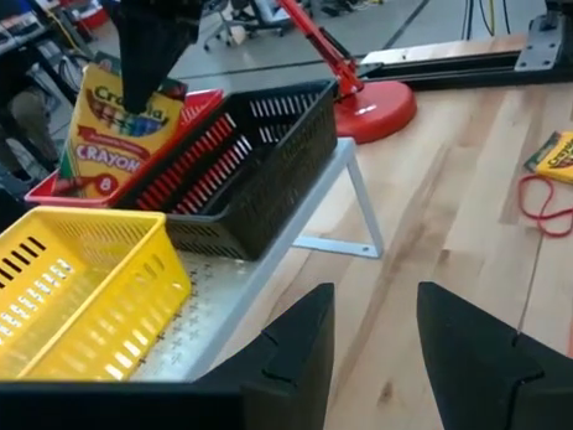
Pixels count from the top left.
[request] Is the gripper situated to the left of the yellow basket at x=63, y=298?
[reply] Nope
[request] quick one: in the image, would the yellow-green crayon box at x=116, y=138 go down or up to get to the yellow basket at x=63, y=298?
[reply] Down
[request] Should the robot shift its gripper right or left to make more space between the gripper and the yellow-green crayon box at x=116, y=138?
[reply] Right
